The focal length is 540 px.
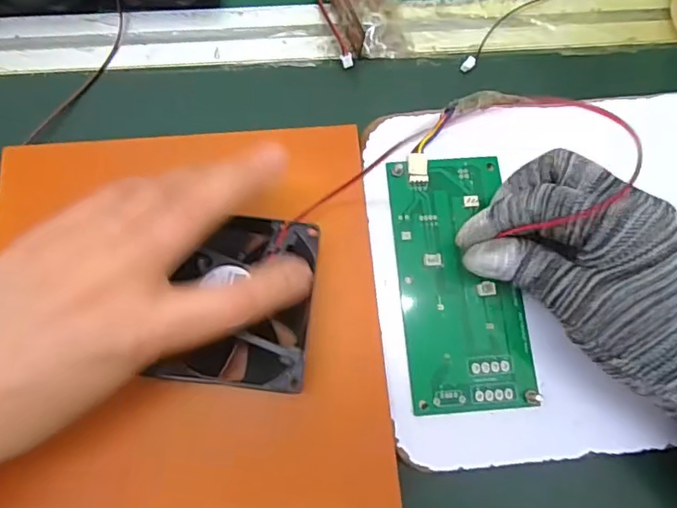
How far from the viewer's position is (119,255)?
0.672 ft

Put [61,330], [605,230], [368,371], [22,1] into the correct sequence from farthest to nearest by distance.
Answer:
[22,1], [368,371], [605,230], [61,330]

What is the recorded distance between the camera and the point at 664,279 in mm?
229

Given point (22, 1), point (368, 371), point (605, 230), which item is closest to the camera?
point (605, 230)

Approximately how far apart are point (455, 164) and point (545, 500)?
8.36 inches

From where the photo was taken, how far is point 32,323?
0.196 metres

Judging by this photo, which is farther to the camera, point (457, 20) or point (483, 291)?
point (457, 20)

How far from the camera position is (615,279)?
0.237 m

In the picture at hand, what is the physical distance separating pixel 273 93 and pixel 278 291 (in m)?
0.162

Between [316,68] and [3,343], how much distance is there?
0.771 ft

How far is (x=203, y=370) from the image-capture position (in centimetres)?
25.4

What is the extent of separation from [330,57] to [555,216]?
179 millimetres

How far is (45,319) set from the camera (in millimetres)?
197

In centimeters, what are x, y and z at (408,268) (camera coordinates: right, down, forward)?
(3.8, 0.7, 29.7)

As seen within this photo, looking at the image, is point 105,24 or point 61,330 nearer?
point 61,330

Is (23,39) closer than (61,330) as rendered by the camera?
No

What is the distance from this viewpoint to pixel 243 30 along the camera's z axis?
1.112ft

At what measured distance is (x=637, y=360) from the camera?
0.239 metres

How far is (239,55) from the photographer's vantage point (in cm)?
33.4

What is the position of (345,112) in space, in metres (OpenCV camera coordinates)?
(0.004, -0.094, 0.346)

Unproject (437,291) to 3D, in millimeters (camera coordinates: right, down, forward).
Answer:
(53, 19, 295)

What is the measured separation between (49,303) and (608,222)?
22.7cm

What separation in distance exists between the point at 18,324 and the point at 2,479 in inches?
4.12
